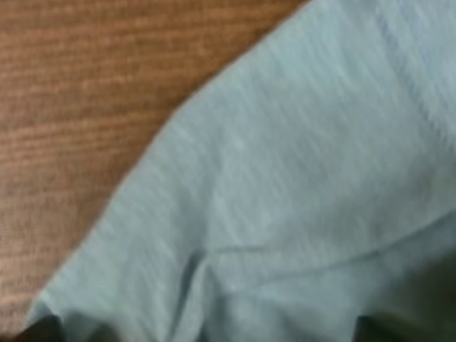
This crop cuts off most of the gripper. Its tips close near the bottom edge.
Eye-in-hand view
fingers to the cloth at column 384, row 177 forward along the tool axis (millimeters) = 28
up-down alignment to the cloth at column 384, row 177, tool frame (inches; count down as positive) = -1
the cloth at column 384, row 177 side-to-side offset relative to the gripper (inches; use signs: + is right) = 2
